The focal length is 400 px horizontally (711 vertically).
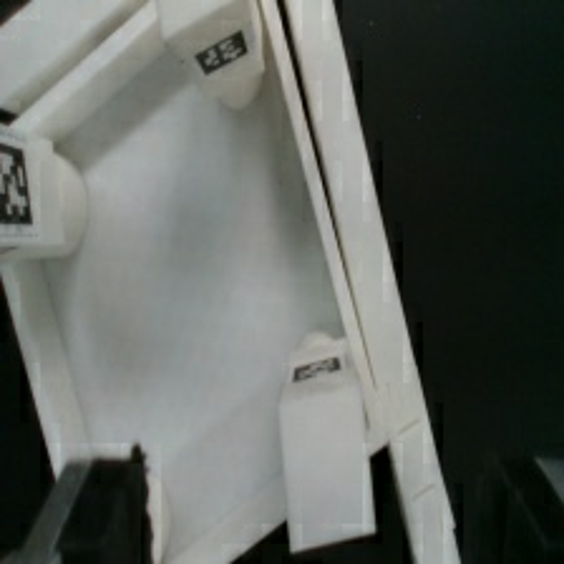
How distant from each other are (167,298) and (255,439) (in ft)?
0.229

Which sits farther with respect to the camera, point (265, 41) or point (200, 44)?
point (265, 41)

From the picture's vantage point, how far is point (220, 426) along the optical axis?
0.770ft

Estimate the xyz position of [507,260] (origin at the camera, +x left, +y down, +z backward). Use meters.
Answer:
(-0.124, -0.005, -0.223)

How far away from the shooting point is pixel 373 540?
0.233 meters

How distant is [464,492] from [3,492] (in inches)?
10.84

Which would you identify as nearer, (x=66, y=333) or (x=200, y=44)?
(x=200, y=44)

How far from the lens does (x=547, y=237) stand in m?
0.221

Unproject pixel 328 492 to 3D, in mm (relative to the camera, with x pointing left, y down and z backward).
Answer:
(-16, 44, -146)

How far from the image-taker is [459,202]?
22.4cm

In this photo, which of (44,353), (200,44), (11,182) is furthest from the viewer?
(44,353)

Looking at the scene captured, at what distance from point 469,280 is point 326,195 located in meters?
0.088

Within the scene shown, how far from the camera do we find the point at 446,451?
22.8 cm

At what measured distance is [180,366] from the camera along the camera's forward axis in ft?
0.771

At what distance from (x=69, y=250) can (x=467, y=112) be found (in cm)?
23.0

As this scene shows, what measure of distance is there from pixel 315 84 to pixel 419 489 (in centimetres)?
12.6

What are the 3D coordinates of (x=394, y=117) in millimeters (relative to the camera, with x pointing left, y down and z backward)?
(-61, -51, -224)

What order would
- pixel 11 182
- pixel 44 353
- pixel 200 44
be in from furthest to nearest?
pixel 44 353, pixel 11 182, pixel 200 44

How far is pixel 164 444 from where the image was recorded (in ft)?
0.778

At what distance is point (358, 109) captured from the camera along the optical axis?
225 mm

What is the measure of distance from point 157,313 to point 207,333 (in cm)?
3.1

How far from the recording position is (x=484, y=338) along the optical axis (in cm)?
22.5

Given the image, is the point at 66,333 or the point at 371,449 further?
the point at 66,333
